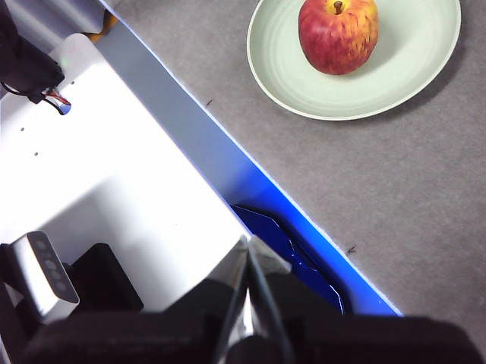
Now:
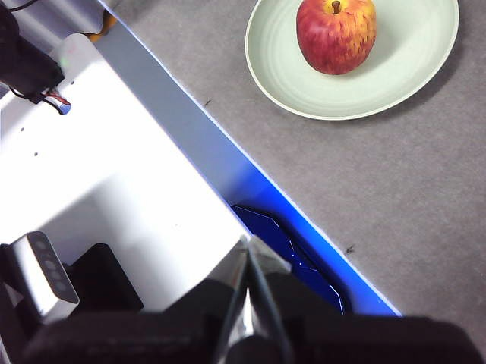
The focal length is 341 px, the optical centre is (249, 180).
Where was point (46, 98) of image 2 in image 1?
[46, 97]
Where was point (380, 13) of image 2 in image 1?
[382, 13]
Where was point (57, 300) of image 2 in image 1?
[57, 300]
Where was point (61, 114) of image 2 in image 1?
[61, 114]
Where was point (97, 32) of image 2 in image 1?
[98, 31]
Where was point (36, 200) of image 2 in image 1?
[37, 200]
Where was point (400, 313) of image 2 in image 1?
[401, 313]
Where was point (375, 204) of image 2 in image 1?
[377, 204]
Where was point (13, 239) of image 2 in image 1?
[13, 239]
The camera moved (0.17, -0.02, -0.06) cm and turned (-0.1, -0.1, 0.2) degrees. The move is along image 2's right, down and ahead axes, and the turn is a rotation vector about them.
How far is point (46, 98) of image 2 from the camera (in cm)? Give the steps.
Same point in image 1: (46, 97)
Lens distortion: small
Corrected for the turn = (46, 97) rotated by (0.1, 0.1, -0.2) degrees = (46, 97)
Parallax in y = 97 − 98 = -1 px, too small to triangulate
Estimated depth ≈ 46.6 cm
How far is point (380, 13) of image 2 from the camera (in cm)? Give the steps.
Same point in image 1: (382, 13)
Lens distortion: small
Corrected for the turn = (382, 13) rotated by (0.1, 0.1, -0.2) degrees = (382, 12)
Parallax in x = 382 − 380 = 2 px, too small to triangulate
Estimated depth ≈ 35.2 cm
